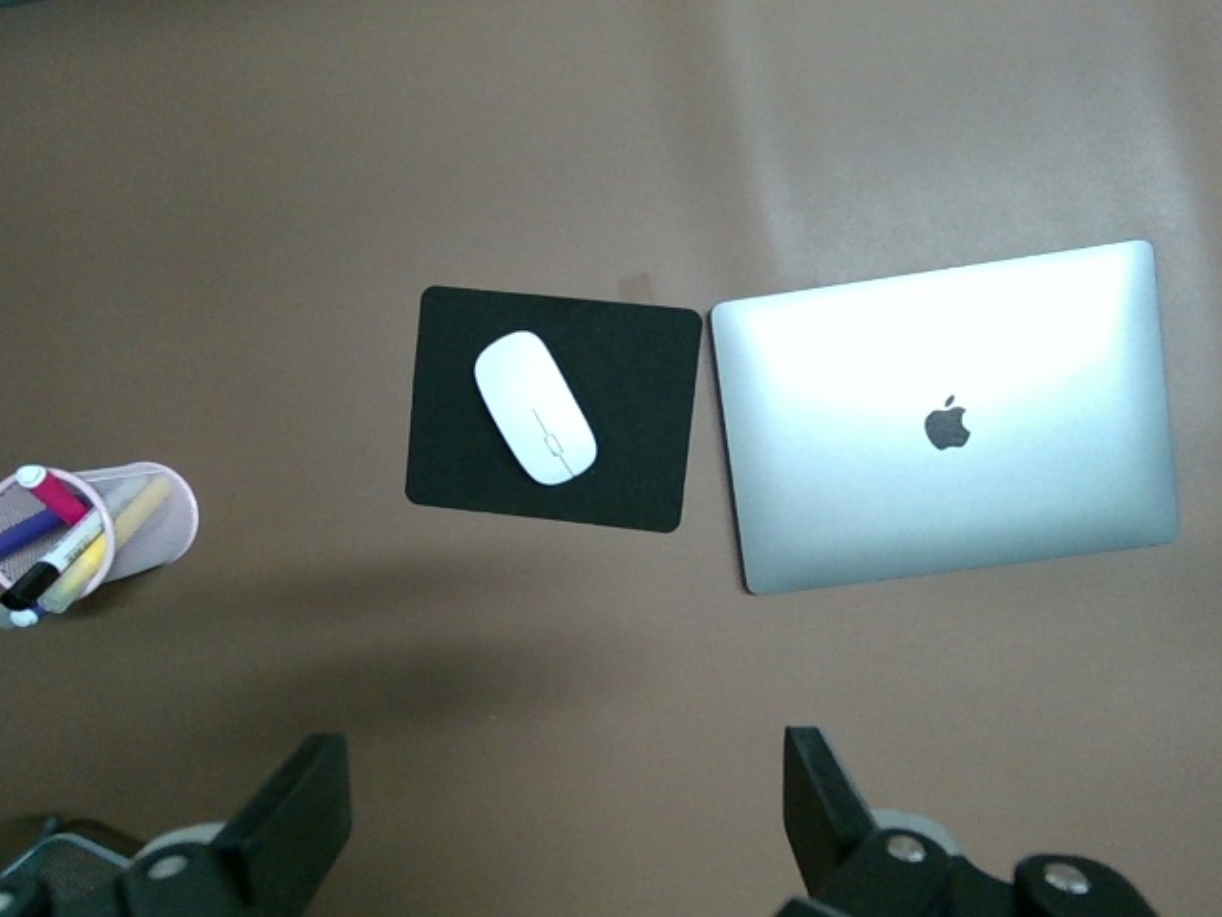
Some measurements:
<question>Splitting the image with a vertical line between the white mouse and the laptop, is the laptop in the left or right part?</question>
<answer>Right.</answer>
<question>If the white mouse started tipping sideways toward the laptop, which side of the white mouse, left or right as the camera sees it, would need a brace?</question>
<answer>Right.</answer>
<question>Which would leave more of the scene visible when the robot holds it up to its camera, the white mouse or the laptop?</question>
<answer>The white mouse.</answer>
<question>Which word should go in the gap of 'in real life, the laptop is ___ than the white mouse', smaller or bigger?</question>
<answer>Bigger.</answer>
